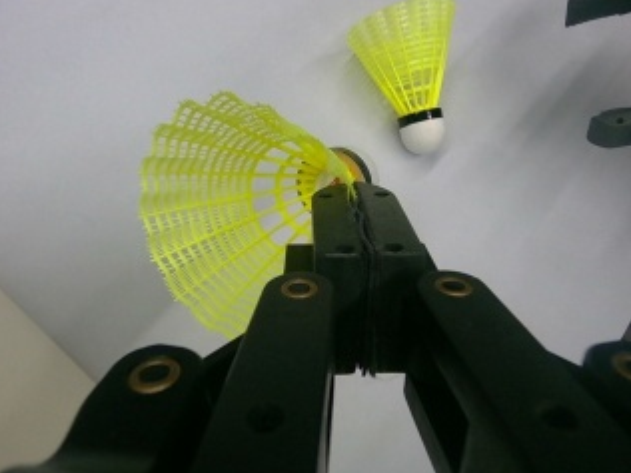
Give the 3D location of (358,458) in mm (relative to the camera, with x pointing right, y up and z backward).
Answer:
(23, -117, -227)

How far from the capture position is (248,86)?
0.265 m

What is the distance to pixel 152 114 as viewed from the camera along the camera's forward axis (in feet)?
0.824

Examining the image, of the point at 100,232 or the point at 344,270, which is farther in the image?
the point at 100,232

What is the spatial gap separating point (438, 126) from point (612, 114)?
0.281 ft

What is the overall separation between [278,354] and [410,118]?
8.53 inches

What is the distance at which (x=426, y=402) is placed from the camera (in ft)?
0.250

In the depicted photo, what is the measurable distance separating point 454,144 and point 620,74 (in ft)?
0.510

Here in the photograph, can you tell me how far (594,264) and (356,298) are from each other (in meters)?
0.258

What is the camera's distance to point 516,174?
28.5 cm

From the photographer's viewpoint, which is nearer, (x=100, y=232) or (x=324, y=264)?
(x=324, y=264)

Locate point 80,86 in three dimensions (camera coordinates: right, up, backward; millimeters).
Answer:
(-134, 86, -248)

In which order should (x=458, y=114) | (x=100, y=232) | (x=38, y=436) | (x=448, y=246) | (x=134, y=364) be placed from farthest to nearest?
(x=458, y=114) > (x=448, y=246) > (x=100, y=232) > (x=38, y=436) > (x=134, y=364)

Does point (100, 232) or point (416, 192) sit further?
point (416, 192)

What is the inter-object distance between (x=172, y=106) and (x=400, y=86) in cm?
13.3

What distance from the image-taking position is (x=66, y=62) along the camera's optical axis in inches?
9.83

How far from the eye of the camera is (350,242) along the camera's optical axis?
9.3cm

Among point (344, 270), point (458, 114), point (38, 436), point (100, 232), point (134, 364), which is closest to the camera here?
point (134, 364)

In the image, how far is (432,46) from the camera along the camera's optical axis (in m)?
0.241

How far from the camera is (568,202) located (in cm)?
28.7

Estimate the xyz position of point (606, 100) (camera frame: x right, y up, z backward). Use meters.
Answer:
(0.212, 0.099, -0.312)

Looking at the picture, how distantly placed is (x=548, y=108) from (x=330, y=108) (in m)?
0.157

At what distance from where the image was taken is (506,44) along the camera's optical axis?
30.9 cm
